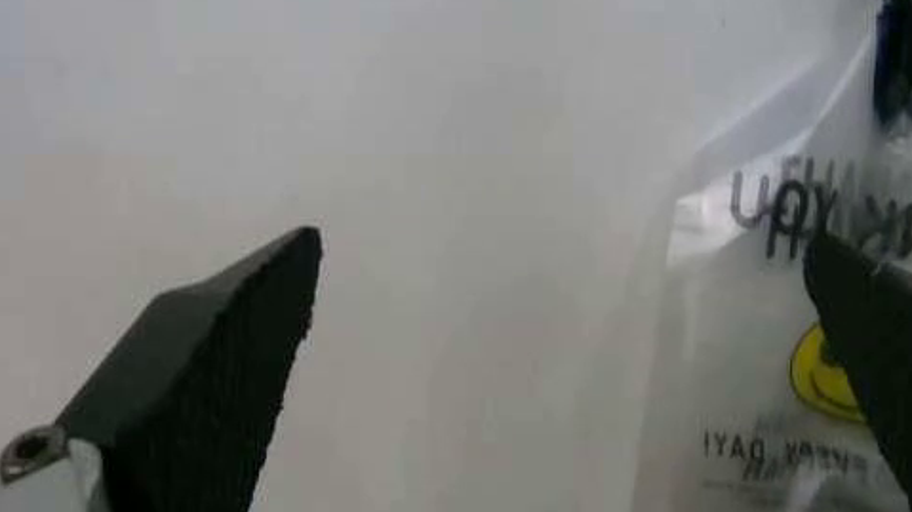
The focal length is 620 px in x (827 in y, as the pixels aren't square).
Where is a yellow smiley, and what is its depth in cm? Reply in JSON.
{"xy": [819, 379], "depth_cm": 46.5}
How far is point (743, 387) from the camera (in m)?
0.452
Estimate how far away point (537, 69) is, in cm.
46.6
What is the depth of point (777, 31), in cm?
45.4
